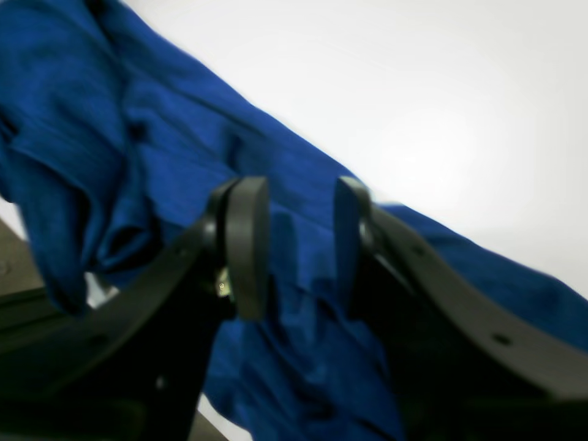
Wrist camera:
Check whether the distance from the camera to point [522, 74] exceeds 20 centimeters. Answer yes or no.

No.

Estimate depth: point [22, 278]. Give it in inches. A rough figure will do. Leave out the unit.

49

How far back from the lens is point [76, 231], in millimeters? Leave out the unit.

201

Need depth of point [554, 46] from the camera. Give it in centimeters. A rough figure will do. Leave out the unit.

15

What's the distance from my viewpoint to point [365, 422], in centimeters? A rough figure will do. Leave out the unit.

16

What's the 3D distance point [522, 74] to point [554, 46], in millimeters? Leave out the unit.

18

